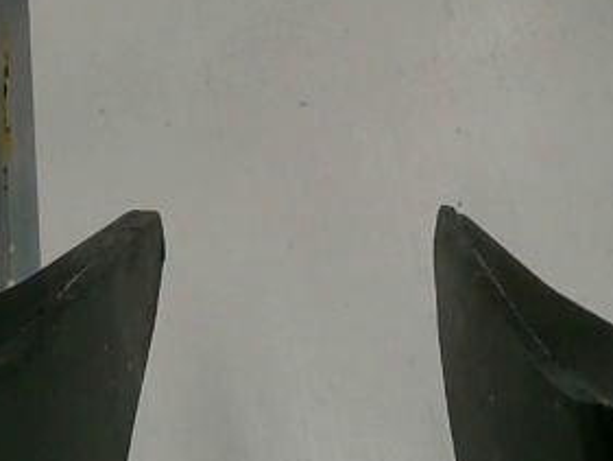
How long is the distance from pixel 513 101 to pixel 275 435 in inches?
6.55

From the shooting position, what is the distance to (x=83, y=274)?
0.375ft

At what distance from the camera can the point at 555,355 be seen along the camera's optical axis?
0.087m

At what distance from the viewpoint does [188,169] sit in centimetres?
38.9

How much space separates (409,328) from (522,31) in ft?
0.457

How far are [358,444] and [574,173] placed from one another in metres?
0.135

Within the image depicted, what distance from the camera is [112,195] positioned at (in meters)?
0.395

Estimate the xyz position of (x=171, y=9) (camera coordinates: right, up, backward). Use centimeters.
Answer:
(-6.8, 11.1, -42.4)

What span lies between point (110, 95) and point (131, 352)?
30.1 centimetres

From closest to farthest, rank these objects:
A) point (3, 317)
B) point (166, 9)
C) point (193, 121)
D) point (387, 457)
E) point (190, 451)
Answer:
point (3, 317) < point (387, 457) < point (190, 451) < point (193, 121) < point (166, 9)

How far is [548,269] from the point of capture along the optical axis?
0.330 metres

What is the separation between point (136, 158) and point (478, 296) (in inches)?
12.17

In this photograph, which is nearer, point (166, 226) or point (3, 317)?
point (3, 317)

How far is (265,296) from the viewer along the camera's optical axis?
1.175 feet

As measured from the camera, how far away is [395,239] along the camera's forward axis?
35.0 centimetres

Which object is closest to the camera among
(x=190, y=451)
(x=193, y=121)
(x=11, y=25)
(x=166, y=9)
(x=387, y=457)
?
(x=387, y=457)

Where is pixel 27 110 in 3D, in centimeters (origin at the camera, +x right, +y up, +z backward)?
(-14.0, 6.1, -43.0)

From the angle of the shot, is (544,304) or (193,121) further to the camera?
(193,121)

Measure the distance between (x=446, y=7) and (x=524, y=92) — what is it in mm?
58

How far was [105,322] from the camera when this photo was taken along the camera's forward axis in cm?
11.9

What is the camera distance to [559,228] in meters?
0.333

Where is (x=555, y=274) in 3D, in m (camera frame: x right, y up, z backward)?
(0.095, -0.016, -0.328)

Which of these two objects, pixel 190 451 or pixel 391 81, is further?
pixel 391 81
